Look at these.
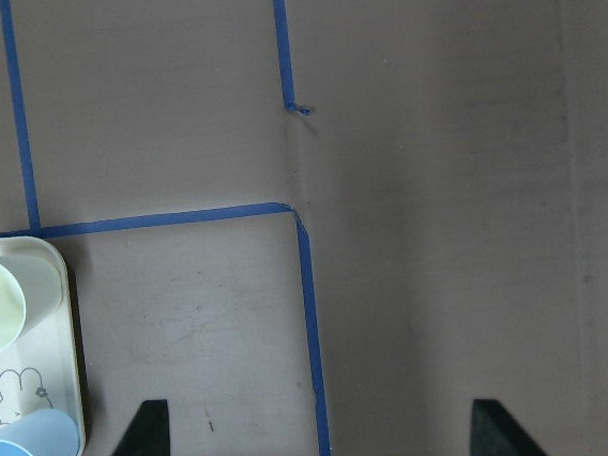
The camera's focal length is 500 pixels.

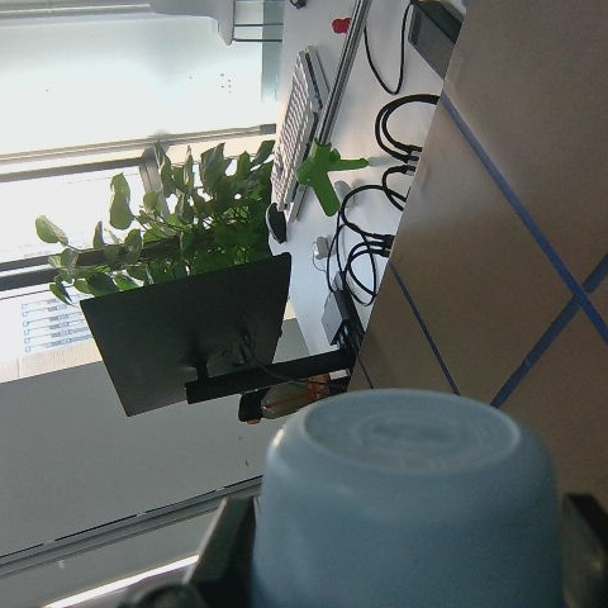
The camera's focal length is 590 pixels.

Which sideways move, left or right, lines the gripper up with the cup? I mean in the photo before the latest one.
Left
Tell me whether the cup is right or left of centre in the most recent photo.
Right
